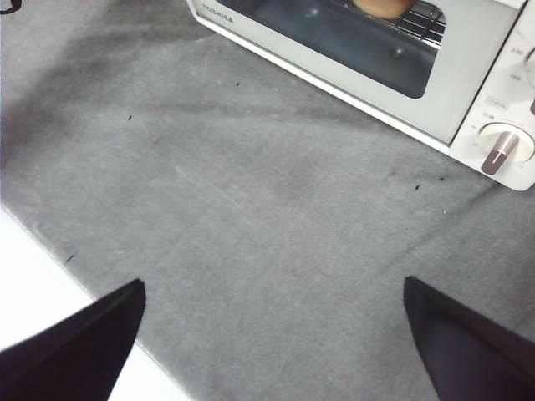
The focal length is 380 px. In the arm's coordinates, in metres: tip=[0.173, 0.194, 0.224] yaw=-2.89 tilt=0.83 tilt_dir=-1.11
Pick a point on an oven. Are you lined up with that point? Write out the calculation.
Oven: at (468, 58)
Going straight down, the gripper lands at: (327, 341)
Error right in the image ≈ 0.101 m
Error up in the image ≈ 0.148 m
Image right, in the arm's axes = (cos(yaw), sin(yaw)) = (cos(-2.89), sin(-2.89)) = (-0.969, -0.249)
Image up, in the arm's axes = (-sin(yaw), cos(yaw)) = (0.249, -0.969)
Move = error right * image right + error up * image up = 0.101 * (-0.969, -0.249) + 0.148 * (0.249, -0.969) = (-0.061, -0.169) m
New position = tip + move = (0.173, 0.194) + (-0.061, -0.169) = (0.112, 0.025) m
Length of the move = sqrt((-0.061)^2 + (-0.169)^2) = 0.180 m
Lined up (within 0.02 m)? 0.180 >= 0.02, so no
